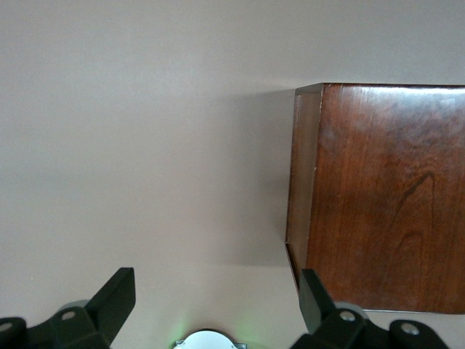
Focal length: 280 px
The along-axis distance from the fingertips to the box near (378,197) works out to 23 centimetres.
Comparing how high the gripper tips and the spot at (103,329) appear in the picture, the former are higher.
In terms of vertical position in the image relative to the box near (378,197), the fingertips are further down.
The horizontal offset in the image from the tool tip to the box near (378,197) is 21 centimetres to the right.
